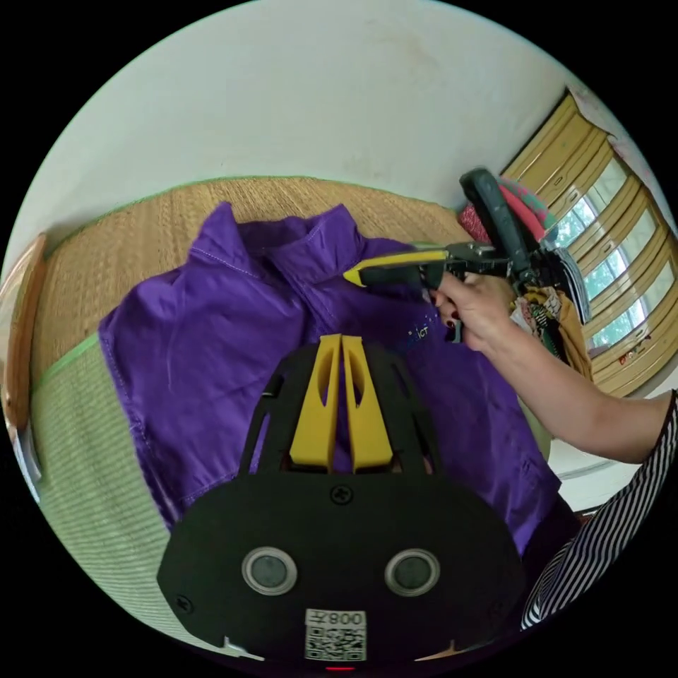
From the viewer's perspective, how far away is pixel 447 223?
81.1cm

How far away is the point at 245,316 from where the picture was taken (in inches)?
9.00

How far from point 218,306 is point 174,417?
0.139 metres

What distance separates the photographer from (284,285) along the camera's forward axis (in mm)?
262

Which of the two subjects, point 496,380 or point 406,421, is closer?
point 406,421

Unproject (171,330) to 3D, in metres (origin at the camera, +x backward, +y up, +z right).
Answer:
(-0.184, 0.019, -0.201)

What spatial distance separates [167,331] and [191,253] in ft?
0.343

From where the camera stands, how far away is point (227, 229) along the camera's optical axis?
0.209 m

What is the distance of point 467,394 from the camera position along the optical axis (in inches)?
12.16

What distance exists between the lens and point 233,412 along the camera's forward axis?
0.611 ft

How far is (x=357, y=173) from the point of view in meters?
0.549

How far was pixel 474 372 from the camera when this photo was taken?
33.8 centimetres

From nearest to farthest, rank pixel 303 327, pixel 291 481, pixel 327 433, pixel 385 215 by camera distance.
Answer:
pixel 291 481
pixel 327 433
pixel 303 327
pixel 385 215

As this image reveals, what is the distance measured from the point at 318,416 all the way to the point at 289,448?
0.018m

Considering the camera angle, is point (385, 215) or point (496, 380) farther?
point (385, 215)

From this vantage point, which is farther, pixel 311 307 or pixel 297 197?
pixel 297 197

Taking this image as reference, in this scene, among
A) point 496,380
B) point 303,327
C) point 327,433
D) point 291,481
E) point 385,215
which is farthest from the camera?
point 385,215

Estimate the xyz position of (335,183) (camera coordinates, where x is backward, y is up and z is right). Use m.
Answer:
(-0.517, 0.522, -0.022)

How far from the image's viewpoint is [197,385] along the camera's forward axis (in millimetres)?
181

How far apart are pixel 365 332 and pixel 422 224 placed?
66.6 centimetres

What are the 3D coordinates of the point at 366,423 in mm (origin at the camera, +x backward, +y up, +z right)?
(-75, -30, 10)

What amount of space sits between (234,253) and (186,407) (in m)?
0.191

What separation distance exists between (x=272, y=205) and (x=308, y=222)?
4.23 inches
